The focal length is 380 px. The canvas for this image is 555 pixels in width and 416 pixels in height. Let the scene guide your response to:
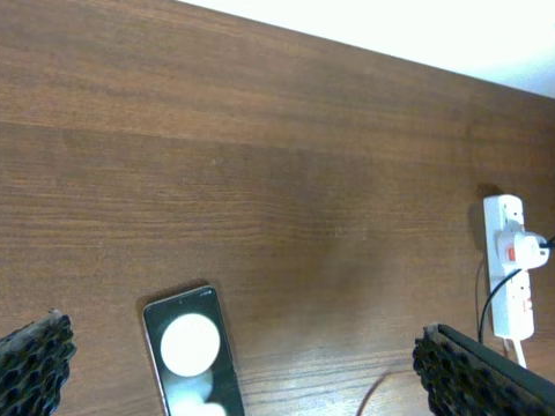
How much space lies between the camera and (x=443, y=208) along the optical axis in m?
0.54

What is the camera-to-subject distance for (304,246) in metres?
0.42

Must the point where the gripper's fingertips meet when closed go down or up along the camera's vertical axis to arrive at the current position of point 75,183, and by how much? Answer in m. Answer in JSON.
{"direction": "up", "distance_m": 0.056}

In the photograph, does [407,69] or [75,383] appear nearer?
[75,383]

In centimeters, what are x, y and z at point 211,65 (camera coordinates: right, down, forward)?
(-7.1, -15.1, 39.2)

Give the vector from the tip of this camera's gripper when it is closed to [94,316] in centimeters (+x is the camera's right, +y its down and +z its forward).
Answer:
(-15.0, 5.9, 21.7)

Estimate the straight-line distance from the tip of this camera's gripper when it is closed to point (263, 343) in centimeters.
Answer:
30.8

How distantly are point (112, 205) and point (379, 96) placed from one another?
36.4 cm

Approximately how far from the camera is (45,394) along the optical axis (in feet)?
0.27

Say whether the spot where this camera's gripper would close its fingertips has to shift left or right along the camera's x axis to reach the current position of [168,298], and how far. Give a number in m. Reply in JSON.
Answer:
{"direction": "left", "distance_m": 0.093}

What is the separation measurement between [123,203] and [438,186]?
1.383 feet

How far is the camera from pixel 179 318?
0.34m

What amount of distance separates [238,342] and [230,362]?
0.066 feet

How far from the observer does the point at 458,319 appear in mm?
529

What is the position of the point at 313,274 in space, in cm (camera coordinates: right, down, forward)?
(4.0, 7.4, 42.4)

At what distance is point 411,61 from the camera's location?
0.54m

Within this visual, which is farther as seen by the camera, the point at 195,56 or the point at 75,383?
the point at 195,56

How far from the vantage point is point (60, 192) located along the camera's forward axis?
0.31m

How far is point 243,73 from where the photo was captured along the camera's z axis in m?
0.41

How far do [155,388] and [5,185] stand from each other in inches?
8.53

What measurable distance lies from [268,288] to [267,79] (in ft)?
0.76

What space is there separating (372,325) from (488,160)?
338mm

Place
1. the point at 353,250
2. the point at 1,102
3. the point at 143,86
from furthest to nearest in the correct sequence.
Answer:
the point at 353,250 → the point at 143,86 → the point at 1,102

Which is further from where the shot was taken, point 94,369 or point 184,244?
point 184,244

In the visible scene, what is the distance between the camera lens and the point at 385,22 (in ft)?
1.50

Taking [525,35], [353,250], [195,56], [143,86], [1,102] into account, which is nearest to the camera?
[1,102]

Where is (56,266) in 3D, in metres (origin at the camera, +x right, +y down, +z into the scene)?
(-0.186, 0.049, 0.302)
